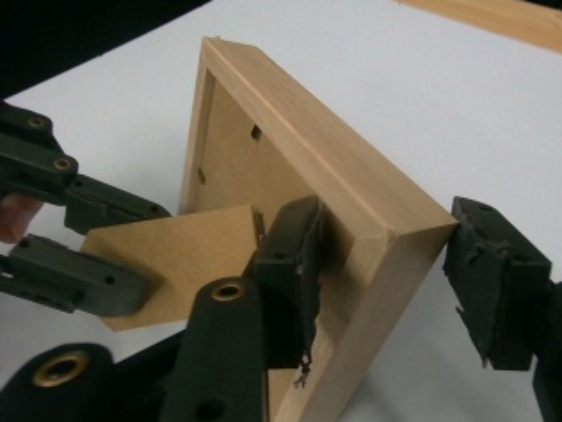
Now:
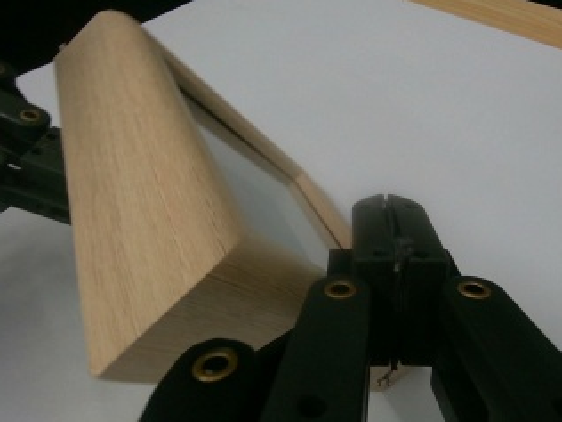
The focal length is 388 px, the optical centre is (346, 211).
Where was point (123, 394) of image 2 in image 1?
hidden
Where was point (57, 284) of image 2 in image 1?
hidden
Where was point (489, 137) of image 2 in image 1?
[476, 139]
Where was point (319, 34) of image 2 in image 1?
[318, 40]
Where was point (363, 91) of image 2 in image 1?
[359, 95]
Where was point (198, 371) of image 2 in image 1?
on the gripper
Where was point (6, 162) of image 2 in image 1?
moved
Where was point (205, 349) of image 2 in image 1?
on the gripper
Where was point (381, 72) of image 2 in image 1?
[376, 76]
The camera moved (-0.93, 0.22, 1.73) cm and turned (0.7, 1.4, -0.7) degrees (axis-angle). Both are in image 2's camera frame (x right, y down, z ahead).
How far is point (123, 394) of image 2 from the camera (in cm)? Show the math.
Same point in image 1: hidden, so can't triangulate
Estimated depth: about 16.7 cm
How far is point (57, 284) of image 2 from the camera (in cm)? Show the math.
Same point in image 1: hidden, so can't triangulate
Estimated depth: about 20.8 cm
